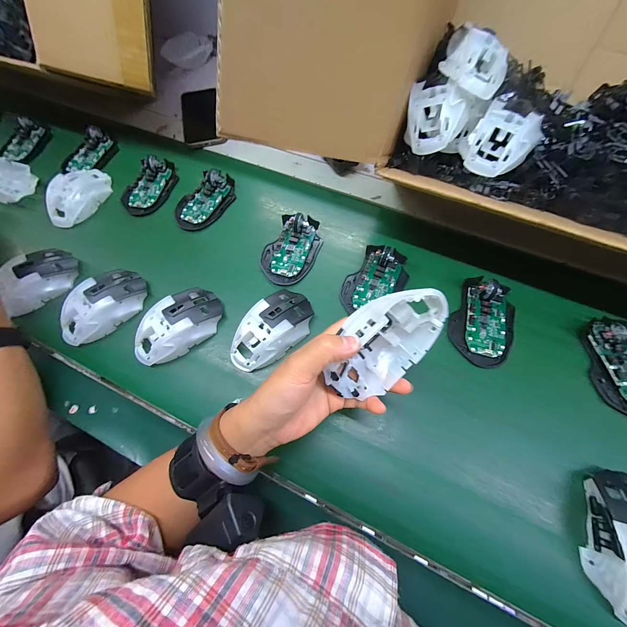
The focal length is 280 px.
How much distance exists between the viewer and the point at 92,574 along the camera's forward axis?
17.2 centimetres

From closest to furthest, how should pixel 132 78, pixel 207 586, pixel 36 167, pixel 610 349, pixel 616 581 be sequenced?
1. pixel 207 586
2. pixel 616 581
3. pixel 610 349
4. pixel 132 78
5. pixel 36 167

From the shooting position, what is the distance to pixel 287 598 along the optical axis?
154 mm

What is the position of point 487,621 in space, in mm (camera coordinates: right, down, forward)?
(157, 276, 252)

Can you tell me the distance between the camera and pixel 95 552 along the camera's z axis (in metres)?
0.188

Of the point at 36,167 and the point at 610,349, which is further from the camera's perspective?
the point at 36,167

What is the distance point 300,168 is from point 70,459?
59.9cm

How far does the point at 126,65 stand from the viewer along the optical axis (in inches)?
14.44

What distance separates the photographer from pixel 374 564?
0.189 metres

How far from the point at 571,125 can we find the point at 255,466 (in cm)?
48.2

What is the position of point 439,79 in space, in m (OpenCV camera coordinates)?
(0.135, -0.249, 0.298)

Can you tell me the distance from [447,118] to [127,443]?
0.492m

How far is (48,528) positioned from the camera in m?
0.198

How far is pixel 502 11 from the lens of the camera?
0.359 meters

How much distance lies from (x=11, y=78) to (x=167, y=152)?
1.344ft

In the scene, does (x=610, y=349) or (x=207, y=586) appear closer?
(x=207, y=586)

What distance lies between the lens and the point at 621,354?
1.050 ft

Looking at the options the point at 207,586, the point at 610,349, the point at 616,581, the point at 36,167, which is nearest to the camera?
the point at 207,586

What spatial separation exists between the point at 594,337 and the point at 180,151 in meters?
0.670

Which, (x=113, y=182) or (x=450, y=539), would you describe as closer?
(x=450, y=539)

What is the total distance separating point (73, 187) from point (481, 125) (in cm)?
55.8

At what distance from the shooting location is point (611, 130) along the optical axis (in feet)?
1.094

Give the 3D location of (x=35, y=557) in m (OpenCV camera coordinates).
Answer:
(-0.173, 0.152, 0.174)
